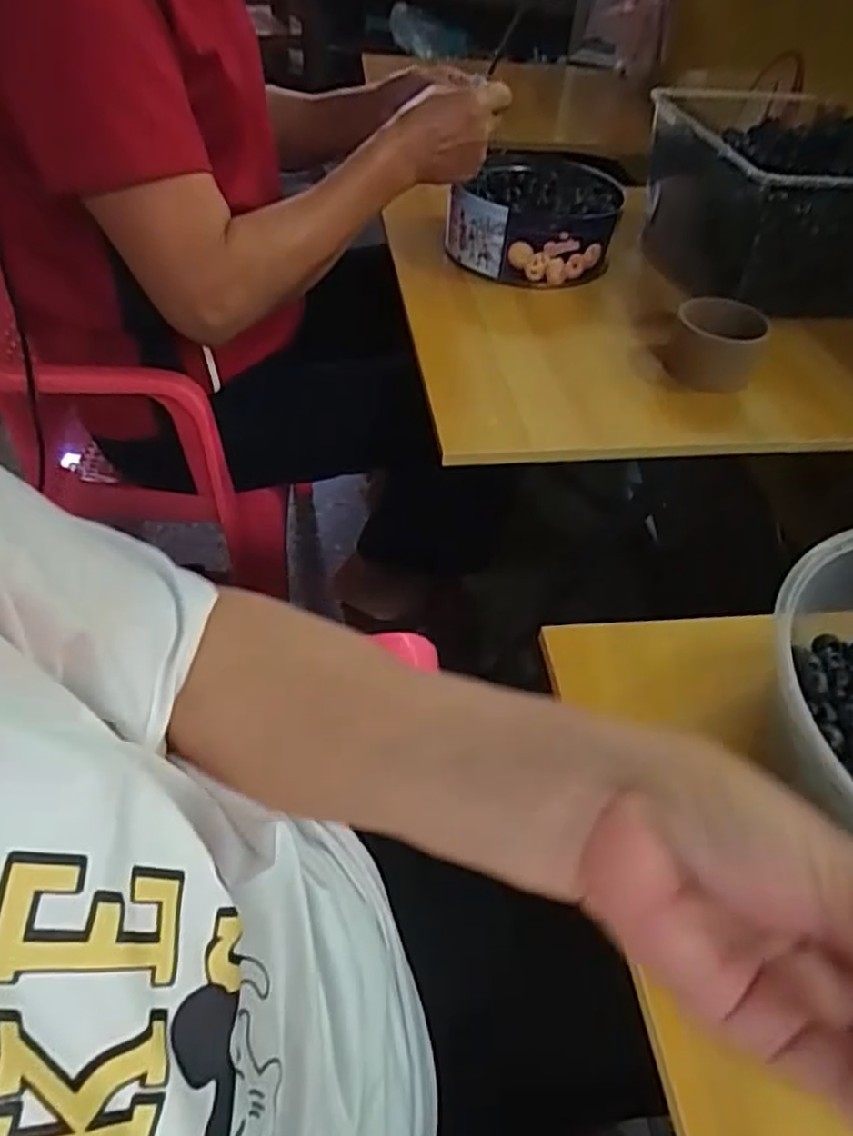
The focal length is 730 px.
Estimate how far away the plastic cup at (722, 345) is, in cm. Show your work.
Endpoints: (661, 348), (765, 347)
True size: about 9.6 cm
Apparent size = sqrt((765 - 661)^2 + (348 - 347)^2) = 104 px
Distance = focal length * true size / apparent size = 730 * 9.6 / 104 = 67.4 cm
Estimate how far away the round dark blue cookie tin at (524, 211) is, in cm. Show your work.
Endpoints: (446, 220), (620, 220)
True size: about 20.1 cm
Apparent size = 620 - 446 = 174 px
Distance = focal length * true size / apparent size = 730 * 20.1 / 174 = 84.3 cm
